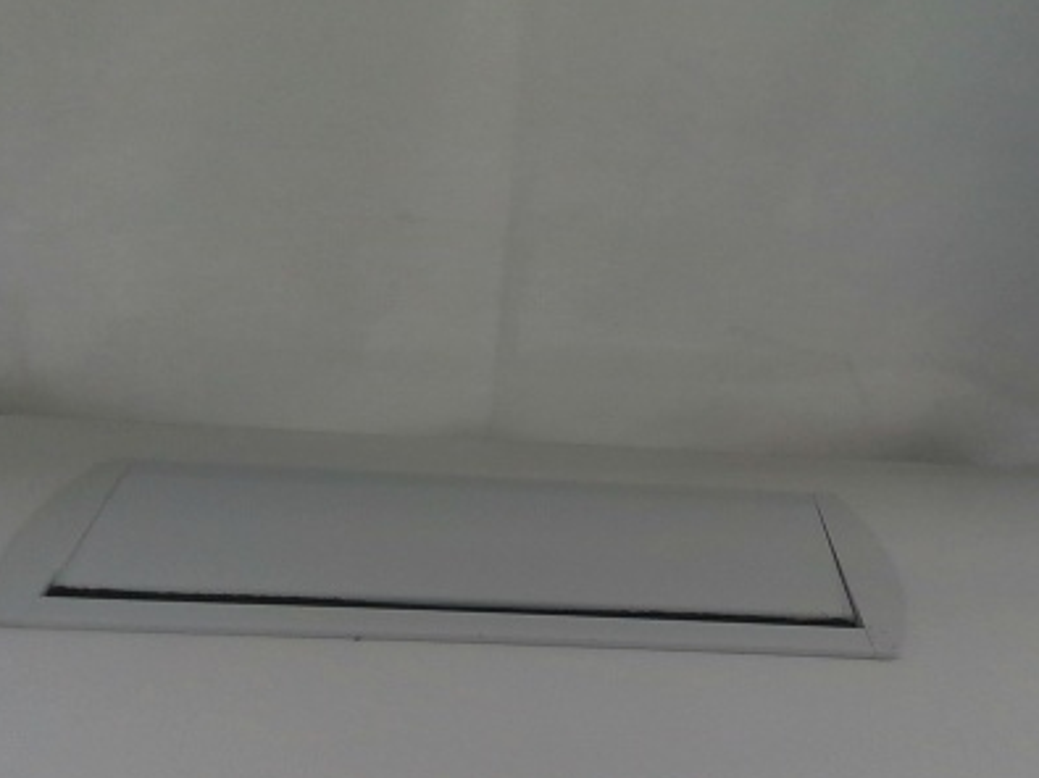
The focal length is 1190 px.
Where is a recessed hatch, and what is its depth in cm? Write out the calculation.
Position in the image: (177, 548)
Endpoints: (14, 541), (889, 573)
Size in pixels = √((889 − 14)² + (573 − 541)²) = 876 px
True size ≈ 34.3 cm
Distance = focal length × true size / size in pixels = 1190 × 34.3 / 876 = 46.6 cm
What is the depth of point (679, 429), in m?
0.575
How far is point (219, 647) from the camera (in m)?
0.409
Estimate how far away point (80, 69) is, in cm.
47.8
